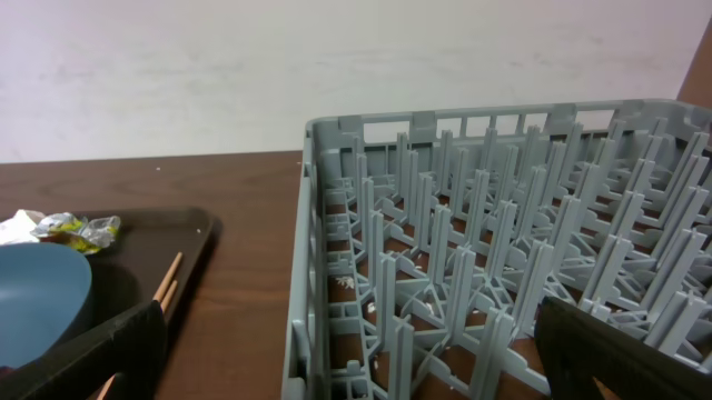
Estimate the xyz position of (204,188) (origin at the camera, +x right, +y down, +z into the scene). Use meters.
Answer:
(-0.212, -0.014, 0.514)

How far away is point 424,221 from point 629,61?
0.481 metres

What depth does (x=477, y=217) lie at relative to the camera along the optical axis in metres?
0.347

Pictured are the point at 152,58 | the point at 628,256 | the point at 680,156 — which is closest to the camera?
the point at 628,256

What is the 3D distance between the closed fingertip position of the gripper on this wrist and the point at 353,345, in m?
0.022

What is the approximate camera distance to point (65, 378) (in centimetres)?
6.1

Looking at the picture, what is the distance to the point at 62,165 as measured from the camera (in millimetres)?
604

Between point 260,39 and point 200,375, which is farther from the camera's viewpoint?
point 260,39

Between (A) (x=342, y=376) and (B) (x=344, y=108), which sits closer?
(A) (x=342, y=376)

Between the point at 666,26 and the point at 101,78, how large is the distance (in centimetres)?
85.7

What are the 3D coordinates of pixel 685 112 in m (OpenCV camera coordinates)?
(0.407, -0.105, 0.437)

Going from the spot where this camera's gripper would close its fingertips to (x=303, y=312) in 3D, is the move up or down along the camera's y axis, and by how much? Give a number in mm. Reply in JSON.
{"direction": "down", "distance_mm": 24}

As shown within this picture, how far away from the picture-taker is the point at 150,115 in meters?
0.581

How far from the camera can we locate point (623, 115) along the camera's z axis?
46.3 centimetres

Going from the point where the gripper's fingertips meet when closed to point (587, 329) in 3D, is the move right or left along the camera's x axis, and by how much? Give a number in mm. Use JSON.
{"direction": "right", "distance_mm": 49}

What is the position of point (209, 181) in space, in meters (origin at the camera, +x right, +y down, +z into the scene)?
(-0.210, -0.025, 0.531)

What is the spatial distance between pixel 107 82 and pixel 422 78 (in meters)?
0.488

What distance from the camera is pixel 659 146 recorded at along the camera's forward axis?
441 mm

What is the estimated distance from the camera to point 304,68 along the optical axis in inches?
21.70

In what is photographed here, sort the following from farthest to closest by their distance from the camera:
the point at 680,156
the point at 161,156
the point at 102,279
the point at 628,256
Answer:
the point at 161,156 → the point at 680,156 → the point at 102,279 → the point at 628,256

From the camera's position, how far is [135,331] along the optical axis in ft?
0.264

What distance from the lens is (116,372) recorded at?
0.075 meters

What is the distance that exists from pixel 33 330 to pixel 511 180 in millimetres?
469

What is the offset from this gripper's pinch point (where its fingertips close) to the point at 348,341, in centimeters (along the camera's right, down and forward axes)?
(-0.1, -0.5, -2.0)

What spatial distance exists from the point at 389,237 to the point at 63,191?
0.484 meters

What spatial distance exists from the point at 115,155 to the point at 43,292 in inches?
14.17

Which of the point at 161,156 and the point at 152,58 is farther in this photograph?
the point at 161,156
